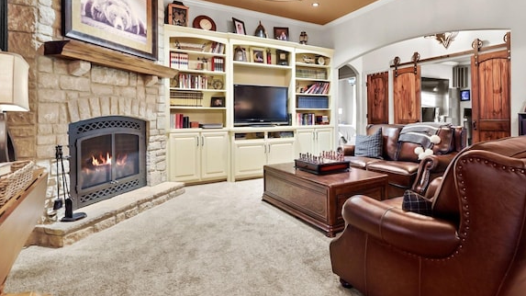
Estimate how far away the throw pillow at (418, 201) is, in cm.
138.3
